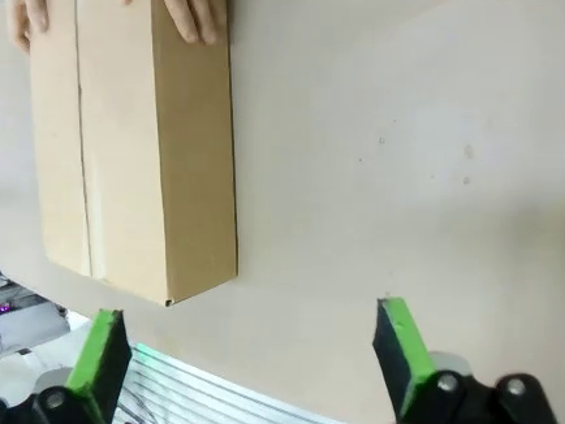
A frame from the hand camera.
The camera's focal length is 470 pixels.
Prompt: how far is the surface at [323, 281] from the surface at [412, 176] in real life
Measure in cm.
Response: The estimated distance from the surface at [323, 281] to the surface at [412, 176] is 13.7 centimeters.

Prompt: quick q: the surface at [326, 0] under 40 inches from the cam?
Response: yes

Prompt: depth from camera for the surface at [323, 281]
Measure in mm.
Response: Seen from the camera, the surface at [323, 281] lies at a depth of 452 millimeters.

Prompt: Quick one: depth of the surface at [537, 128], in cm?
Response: The estimated depth of the surface at [537, 128] from the camera is 31.7 centimeters.

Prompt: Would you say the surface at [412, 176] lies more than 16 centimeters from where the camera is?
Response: yes

